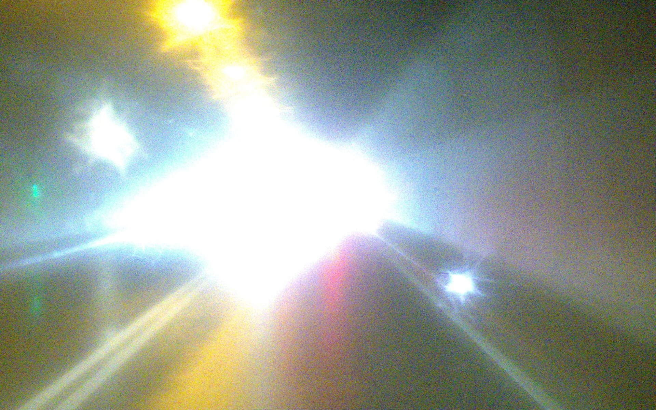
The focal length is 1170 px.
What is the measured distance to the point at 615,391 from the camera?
825 centimetres

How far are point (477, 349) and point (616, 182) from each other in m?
2.84

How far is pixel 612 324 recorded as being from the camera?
11.9m

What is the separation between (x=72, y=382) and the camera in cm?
935

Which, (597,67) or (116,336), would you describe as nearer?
(116,336)

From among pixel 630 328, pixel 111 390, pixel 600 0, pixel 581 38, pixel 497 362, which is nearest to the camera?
pixel 111 390

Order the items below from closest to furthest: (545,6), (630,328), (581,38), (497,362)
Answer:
(497,362) → (630,328) → (581,38) → (545,6)

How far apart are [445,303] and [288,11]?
34.8 feet

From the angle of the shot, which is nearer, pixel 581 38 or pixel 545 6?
pixel 581 38

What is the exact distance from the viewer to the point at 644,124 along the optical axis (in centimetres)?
1198

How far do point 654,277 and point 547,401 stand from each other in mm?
3541

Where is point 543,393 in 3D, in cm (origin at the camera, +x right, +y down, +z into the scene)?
(168, 148, 904)

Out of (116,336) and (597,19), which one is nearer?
(116,336)

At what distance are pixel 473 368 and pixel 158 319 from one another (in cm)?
496

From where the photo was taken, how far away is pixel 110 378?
9714 mm

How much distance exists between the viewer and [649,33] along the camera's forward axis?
1136cm

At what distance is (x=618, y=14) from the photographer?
12287 mm

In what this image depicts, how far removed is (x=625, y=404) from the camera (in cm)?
807

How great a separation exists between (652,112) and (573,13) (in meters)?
2.65

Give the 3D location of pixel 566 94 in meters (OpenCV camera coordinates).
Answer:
(3.11, -1.37, 15.11)

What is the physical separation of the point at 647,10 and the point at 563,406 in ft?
14.4

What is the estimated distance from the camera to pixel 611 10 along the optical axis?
12705mm

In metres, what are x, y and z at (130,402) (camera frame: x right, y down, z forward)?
(-1.42, 1.45, 8.50)
